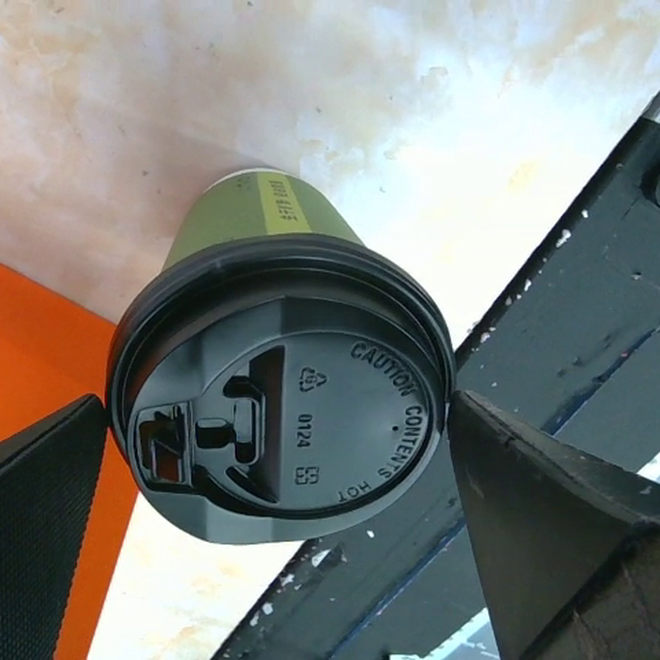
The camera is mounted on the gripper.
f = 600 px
whats the distance gripper tips -> the black lid at (x=281, y=356)
(A) 3.3 cm
(B) 1.5 cm
(C) 0.7 cm
A
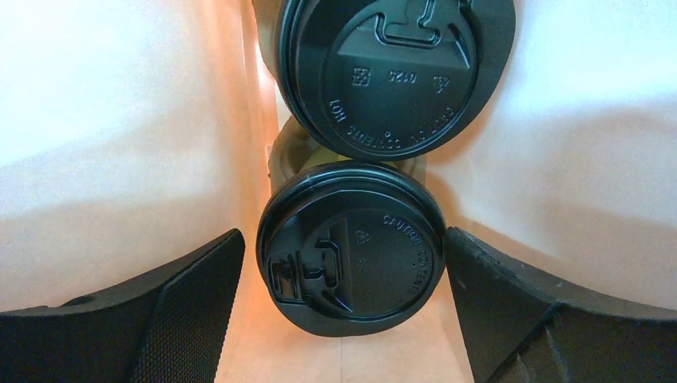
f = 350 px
whats the distance gripper tips -> the black lid at (x=351, y=238)
Use centimetres.
1.4 cm
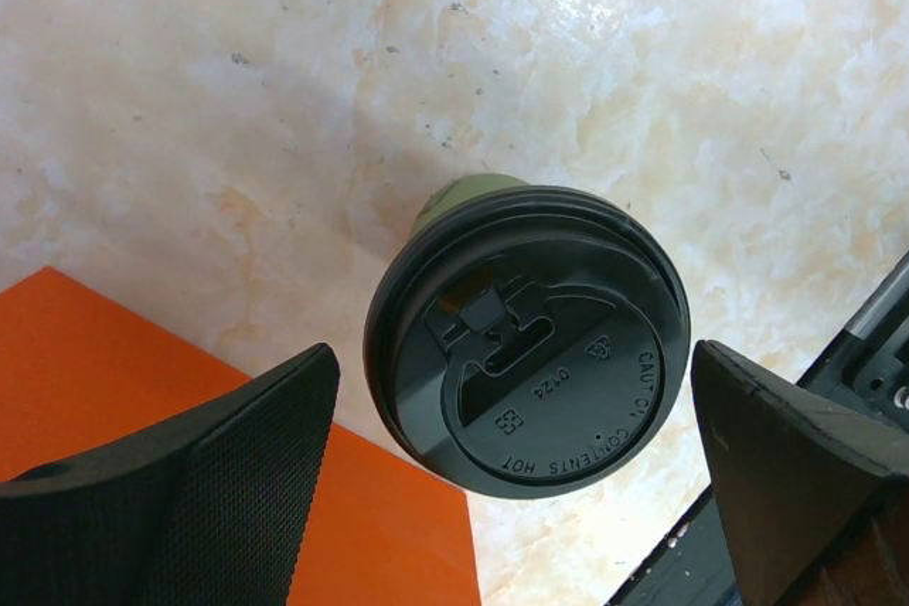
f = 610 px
whats the distance gripper tips -> the black lid at (x=527, y=349)
Use centimetres.
0.7 cm
